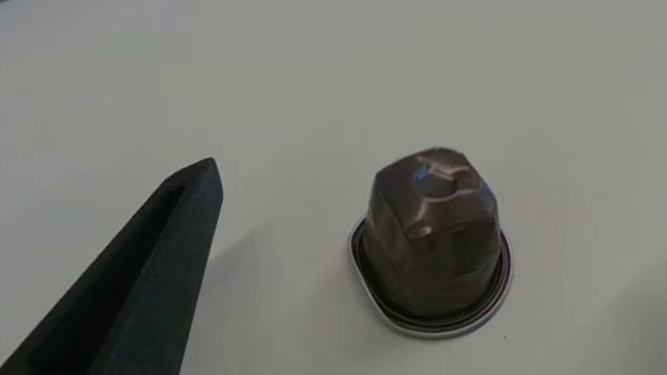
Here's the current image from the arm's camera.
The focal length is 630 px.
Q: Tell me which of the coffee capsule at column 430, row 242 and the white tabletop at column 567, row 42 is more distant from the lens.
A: The white tabletop
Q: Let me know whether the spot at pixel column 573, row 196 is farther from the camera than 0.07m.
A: Yes
